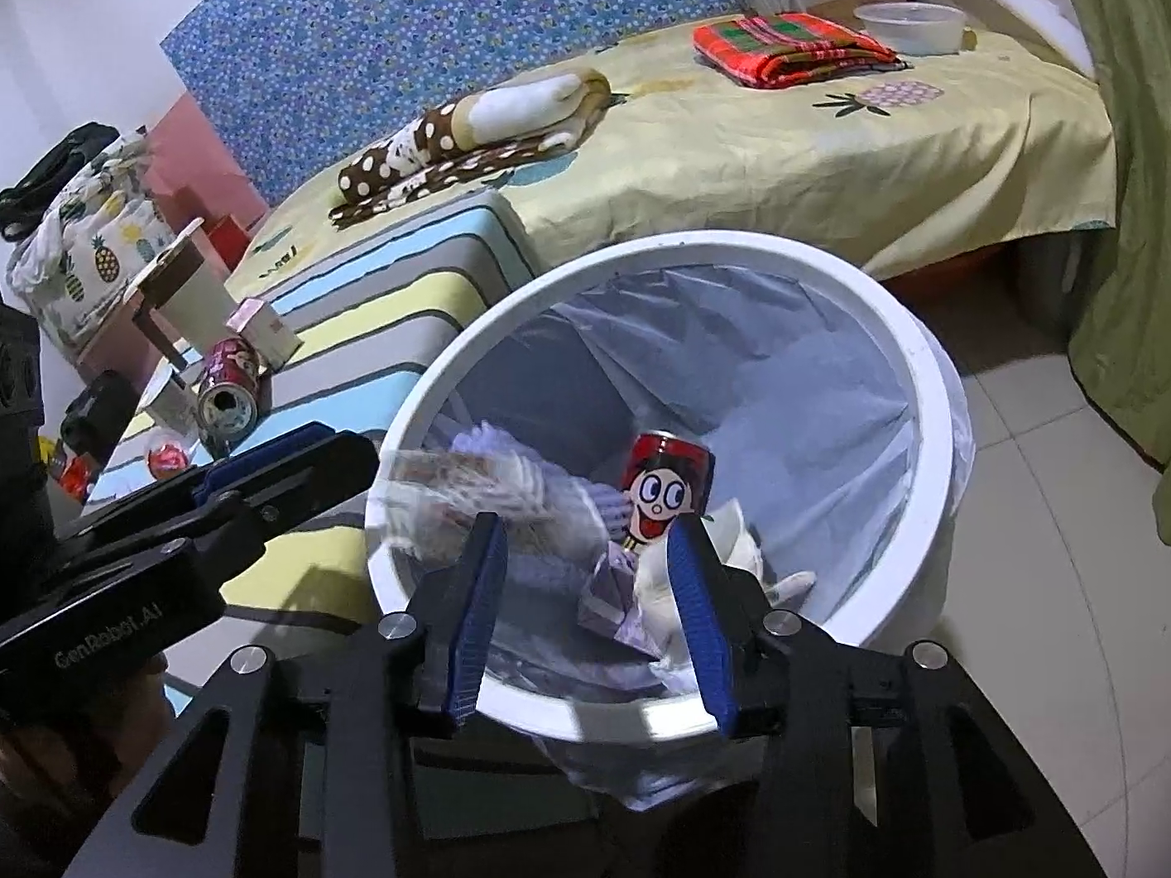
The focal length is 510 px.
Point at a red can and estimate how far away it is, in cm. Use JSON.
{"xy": [669, 472], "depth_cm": 30.1}
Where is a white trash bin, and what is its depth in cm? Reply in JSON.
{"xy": [615, 763], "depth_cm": 17.2}
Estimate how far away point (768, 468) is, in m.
0.275
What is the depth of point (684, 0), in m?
1.046
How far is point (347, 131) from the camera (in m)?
1.300
